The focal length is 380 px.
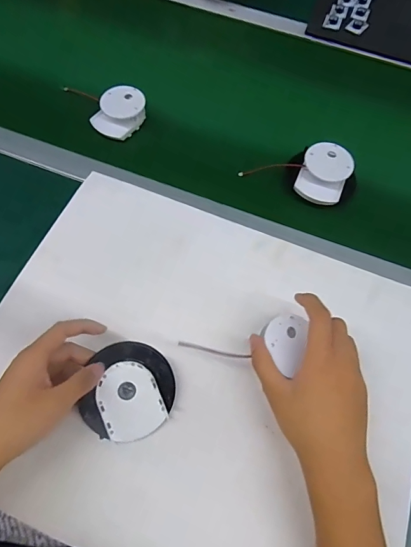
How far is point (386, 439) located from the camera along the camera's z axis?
42.5 centimetres

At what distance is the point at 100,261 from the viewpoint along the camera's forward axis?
499mm

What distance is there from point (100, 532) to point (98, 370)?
0.466ft

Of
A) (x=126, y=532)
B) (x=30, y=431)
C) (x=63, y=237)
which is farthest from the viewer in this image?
(x=63, y=237)

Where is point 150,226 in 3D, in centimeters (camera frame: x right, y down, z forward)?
(-7.3, -6.4, 51.1)

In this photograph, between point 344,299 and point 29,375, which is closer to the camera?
point 29,375

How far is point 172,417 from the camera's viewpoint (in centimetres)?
41.2

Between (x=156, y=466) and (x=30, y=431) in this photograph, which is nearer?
(x=30, y=431)

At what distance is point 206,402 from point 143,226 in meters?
0.234

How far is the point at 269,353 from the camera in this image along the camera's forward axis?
0.382 meters

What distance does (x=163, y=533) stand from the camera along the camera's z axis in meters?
0.379

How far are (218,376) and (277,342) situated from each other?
0.079 m

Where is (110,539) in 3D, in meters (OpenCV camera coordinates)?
(-0.086, 0.242, 0.373)

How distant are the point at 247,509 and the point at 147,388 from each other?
0.484 feet

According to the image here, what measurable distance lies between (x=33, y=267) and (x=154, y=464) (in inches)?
10.31

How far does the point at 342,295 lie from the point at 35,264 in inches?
15.20

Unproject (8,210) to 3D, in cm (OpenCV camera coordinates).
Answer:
(-34.6, -11.2, 67.2)

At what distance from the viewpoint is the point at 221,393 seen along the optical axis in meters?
0.421

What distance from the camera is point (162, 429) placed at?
40.8 centimetres

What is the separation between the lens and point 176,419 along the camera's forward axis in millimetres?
412

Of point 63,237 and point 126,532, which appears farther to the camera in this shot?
point 63,237

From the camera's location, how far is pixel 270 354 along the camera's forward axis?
15.06 inches

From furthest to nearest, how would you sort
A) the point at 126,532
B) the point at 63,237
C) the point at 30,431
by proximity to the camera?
the point at 63,237
the point at 126,532
the point at 30,431
